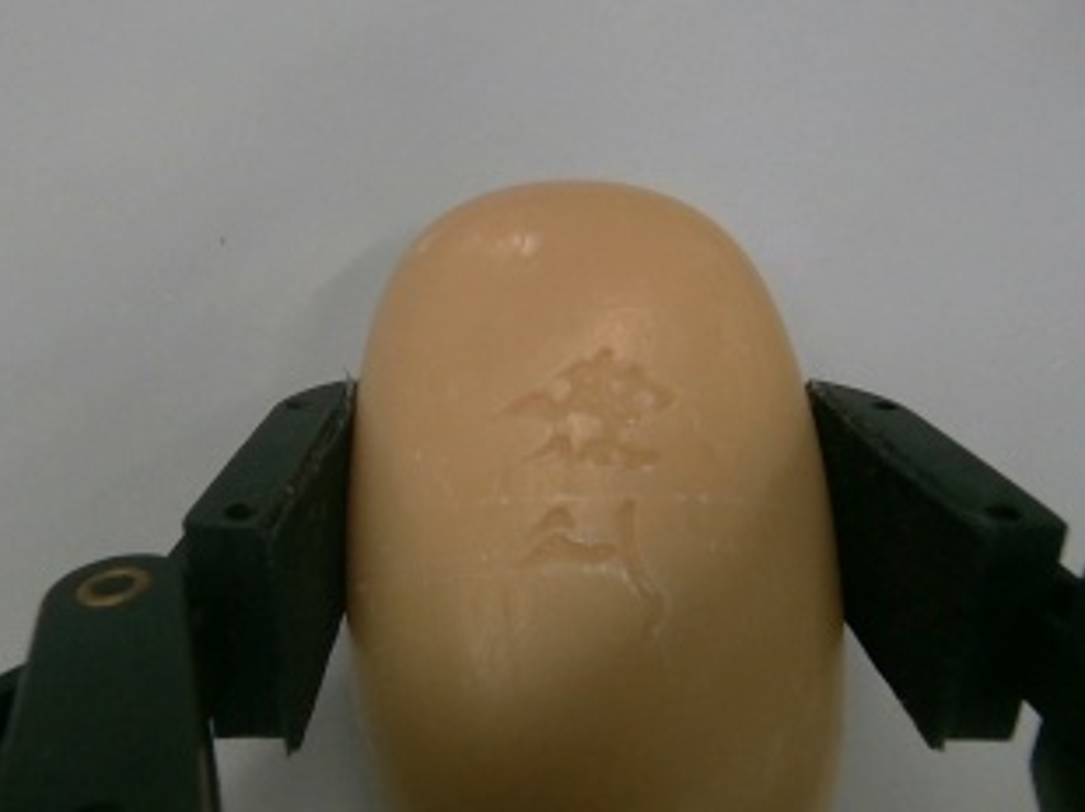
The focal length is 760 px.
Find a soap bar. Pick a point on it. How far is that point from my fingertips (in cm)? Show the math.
Where the fingertips would meet: at (565, 442), depth ≈ 11.4 cm
Soap bar: at (596, 589), depth ≈ 7.4 cm
Ahead = object depth − fingertip depth = 7.4 − 11.4 = -4.0 cm
Right of the fingertips ≈ 0.0 cm
Down from the fingertips ≈ 1.2 cm
Distance = √(ahead² + right² + down²) = √((-4.0)² + 0.0² + 1.2²) = 4.2 cm
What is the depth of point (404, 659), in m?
0.08
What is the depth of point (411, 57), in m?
0.15
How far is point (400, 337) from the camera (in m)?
0.09
